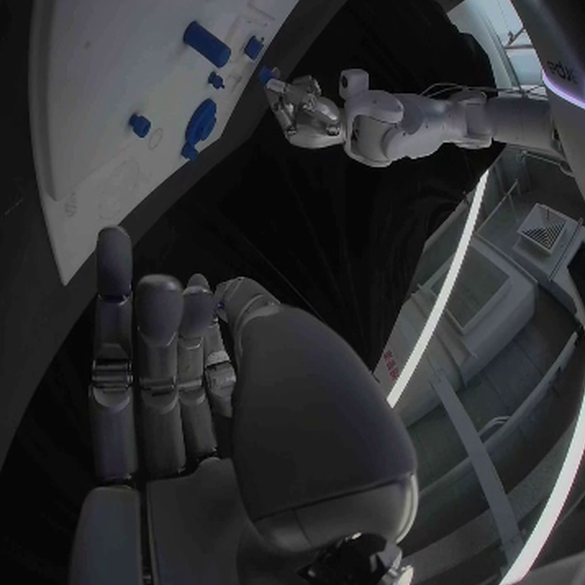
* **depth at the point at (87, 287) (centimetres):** 22
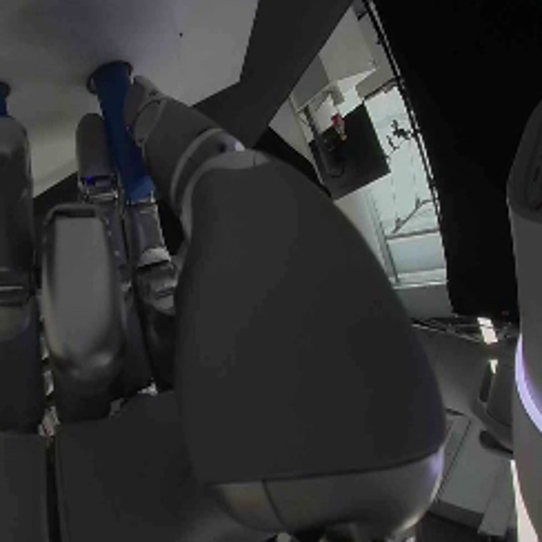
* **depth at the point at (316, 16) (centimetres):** 19
